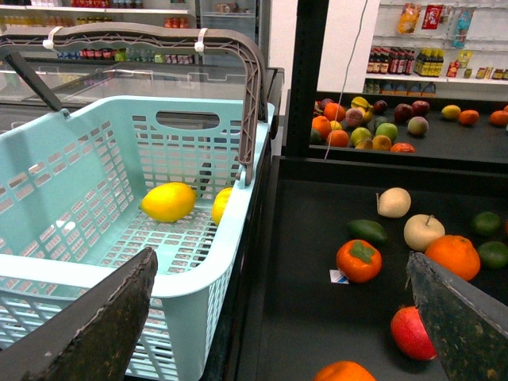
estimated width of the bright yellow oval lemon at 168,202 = 6.8 centimeters
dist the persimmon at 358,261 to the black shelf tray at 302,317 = 15.4 centimeters
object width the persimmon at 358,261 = 8.5 centimeters
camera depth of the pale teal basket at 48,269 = 18.7 centimeters
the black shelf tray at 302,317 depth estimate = 56.6 centimeters
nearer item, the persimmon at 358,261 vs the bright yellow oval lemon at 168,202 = the bright yellow oval lemon
